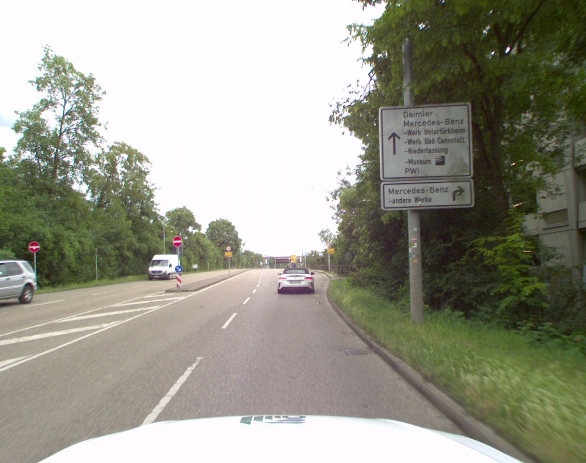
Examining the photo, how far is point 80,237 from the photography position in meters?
27.6

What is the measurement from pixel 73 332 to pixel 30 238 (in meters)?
16.8

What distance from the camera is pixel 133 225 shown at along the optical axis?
4253 centimetres

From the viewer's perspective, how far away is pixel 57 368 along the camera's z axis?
5.55 m

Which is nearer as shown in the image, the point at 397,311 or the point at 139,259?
the point at 397,311

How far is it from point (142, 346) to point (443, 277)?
25.1 feet

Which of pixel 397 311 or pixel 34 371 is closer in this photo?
pixel 34 371

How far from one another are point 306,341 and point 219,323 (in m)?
2.87

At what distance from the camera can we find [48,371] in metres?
5.37

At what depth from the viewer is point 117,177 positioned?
41.1m

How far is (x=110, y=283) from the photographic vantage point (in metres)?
25.9

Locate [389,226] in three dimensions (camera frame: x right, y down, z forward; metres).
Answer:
(3.17, -0.11, 13.71)

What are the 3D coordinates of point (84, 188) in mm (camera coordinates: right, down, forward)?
(-21315, -4253, 40267)

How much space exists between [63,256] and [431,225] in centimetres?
2253

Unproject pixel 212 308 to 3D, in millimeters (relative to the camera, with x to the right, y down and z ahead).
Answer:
(-2628, 2459, 12609)

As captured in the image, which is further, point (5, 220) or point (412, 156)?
point (5, 220)

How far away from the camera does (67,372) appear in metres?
5.41

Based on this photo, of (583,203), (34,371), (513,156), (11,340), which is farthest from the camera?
(583,203)

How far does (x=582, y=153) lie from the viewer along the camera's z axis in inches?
774

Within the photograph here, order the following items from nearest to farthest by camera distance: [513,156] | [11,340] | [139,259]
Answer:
[11,340]
[513,156]
[139,259]

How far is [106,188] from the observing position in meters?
39.1

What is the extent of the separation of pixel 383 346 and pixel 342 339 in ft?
4.42

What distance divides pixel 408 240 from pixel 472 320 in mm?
4393
